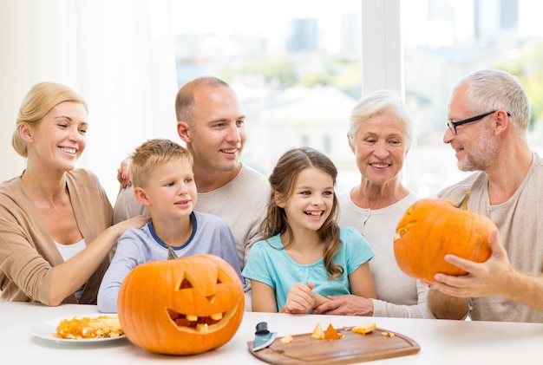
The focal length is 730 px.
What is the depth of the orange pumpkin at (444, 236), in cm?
173.3
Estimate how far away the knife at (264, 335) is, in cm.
175.1
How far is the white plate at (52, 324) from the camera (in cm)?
189.0
